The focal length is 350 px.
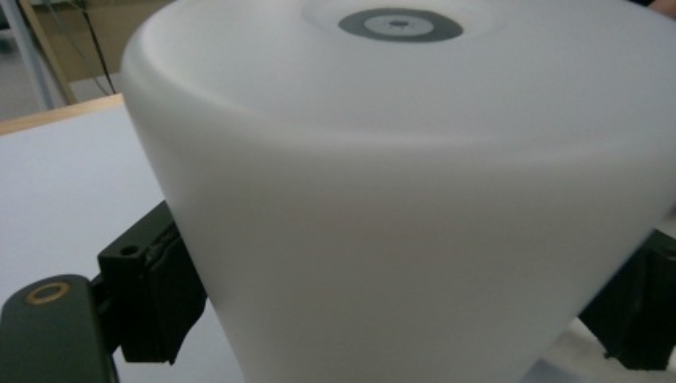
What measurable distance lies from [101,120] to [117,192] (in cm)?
13.0

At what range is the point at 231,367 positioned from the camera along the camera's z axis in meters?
0.153

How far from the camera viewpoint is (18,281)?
18.7cm

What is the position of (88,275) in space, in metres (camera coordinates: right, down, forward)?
(-0.138, 0.047, 0.190)

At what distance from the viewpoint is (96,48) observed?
131.0 centimetres

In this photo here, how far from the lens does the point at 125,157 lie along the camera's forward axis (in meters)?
0.283

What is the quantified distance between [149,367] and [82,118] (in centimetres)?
28.6

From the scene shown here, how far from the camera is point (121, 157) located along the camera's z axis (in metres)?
0.283

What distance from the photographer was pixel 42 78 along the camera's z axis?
1.339 m

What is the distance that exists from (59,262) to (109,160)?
0.358 feet

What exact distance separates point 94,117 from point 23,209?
13.6cm

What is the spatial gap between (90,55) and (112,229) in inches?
57.74

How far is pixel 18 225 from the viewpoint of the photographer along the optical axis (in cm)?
22.0

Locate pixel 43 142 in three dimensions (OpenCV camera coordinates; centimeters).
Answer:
(-25.6, -4.2, 29.9)

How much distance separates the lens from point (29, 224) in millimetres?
222

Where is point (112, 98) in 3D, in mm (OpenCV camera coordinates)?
(-271, -112, 415)

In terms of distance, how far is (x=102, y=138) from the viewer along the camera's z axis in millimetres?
307
